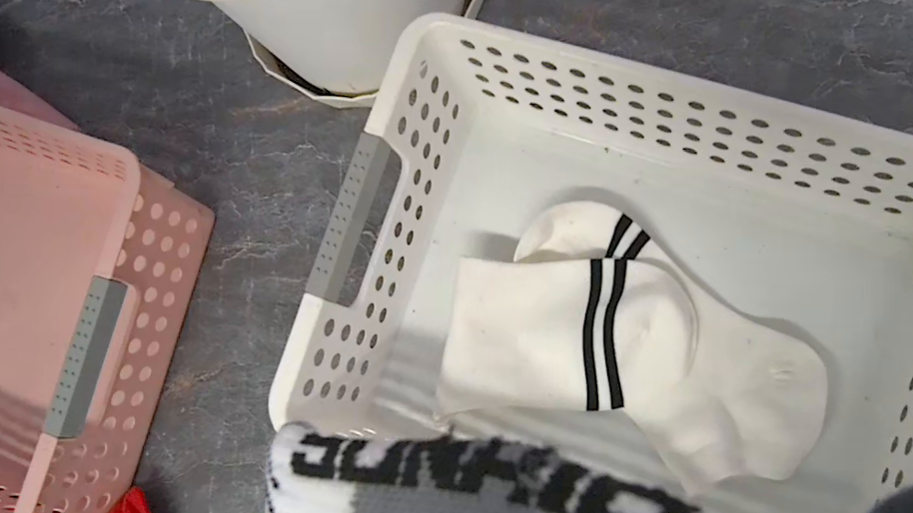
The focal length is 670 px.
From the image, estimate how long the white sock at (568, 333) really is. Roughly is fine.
roughly 13 cm

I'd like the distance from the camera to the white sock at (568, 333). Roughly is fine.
roughly 36 cm

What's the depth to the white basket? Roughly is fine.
roughly 35 cm

